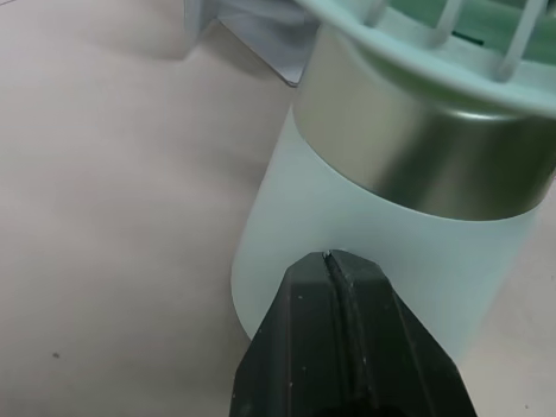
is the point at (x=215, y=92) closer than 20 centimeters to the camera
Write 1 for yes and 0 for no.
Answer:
0
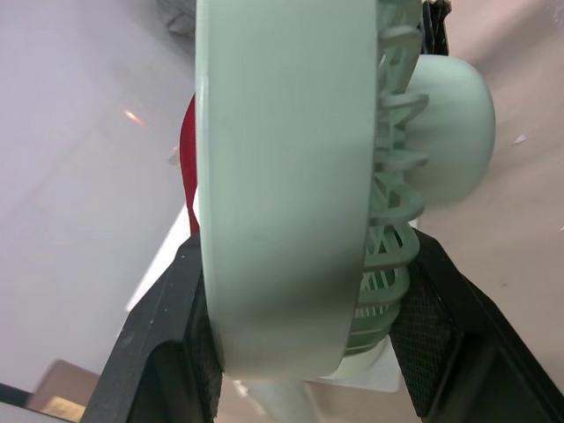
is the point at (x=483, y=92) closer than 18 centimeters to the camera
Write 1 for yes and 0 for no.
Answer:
1
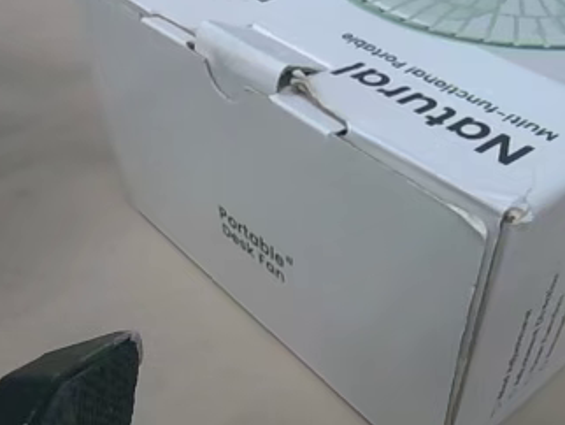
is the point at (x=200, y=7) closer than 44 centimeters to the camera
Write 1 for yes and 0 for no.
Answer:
1
